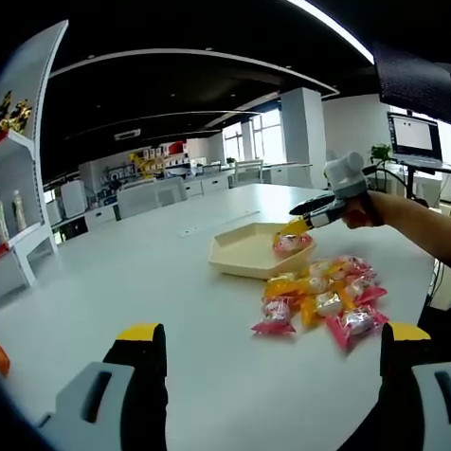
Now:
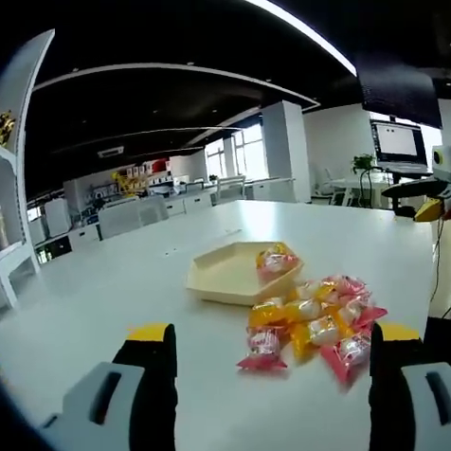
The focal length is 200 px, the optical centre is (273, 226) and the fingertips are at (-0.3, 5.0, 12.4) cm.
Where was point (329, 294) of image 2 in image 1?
[336, 272]
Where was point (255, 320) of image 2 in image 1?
[269, 291]
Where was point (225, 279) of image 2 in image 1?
[244, 255]
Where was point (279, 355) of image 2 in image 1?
[290, 322]
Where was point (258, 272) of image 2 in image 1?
[274, 249]
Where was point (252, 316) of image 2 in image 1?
[267, 288]
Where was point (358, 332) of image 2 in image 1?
[359, 306]
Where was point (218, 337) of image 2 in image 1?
[235, 306]
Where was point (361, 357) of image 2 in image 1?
[360, 328]
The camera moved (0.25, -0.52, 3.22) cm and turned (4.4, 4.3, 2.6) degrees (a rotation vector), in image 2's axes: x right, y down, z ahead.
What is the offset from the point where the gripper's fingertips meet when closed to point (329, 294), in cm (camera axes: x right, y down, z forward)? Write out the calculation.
Match in image 1: (336, 272)
Lens distortion: too large to triangulate
Depth by eye ≈ 24.6 cm
Right of the camera ≈ 7.4 cm
Down from the camera ≈ 8.9 cm
From the fingertips = (right, down, depth) − fingertips = (7.4, 8.9, 24.6) − (-0.3, 5.0, 12.4) = (7.7, 3.9, 12.2) cm
Would the fingertips close on that exact spot? no
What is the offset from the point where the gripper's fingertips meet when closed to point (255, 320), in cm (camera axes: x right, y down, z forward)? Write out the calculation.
Match in image 1: (269, 291)
Lens distortion: too large to triangulate
Depth by eye ≈ 22.3 cm
Right of the camera ≈ -2.2 cm
Down from the camera ≈ 11.3 cm
From the fingertips = (right, down, depth) − fingertips = (-2.2, 11.3, 22.3) − (-0.3, 5.0, 12.4) = (-1.9, 6.3, 9.9) cm
Would the fingertips close on that exact spot? no
